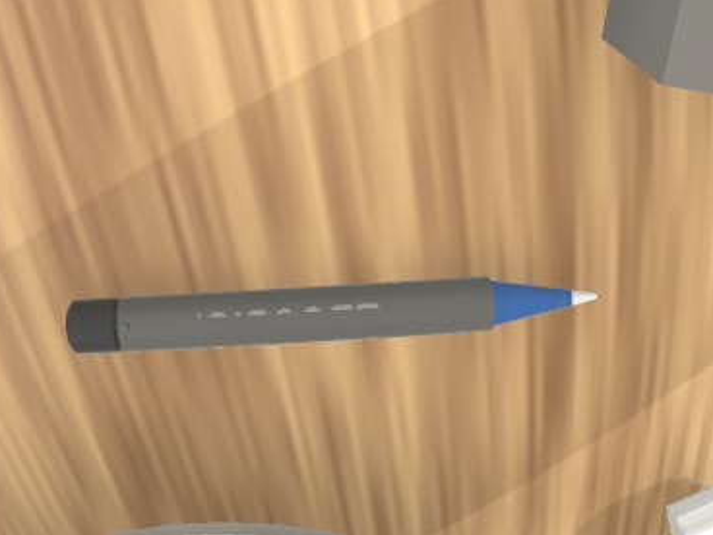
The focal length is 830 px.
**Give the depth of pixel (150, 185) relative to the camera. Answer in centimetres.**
15.0

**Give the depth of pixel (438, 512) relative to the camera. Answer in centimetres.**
20.2

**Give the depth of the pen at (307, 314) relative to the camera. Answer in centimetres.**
15.6

